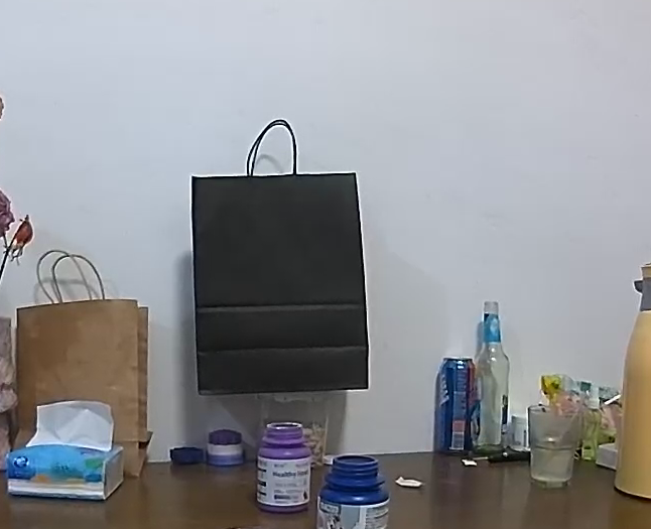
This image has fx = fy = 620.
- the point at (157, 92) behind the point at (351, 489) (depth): 0.515 meters
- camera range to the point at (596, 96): 1.289 meters
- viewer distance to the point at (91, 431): 0.746 meters
